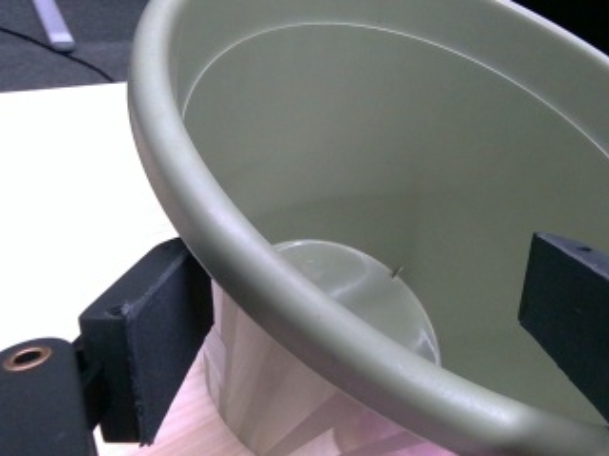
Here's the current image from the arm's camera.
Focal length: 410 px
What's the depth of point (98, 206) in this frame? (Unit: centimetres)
about 30.7 centimeters
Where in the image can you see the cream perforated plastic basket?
cream perforated plastic basket not found
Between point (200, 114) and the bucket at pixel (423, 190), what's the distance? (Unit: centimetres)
about 12.9 centimeters
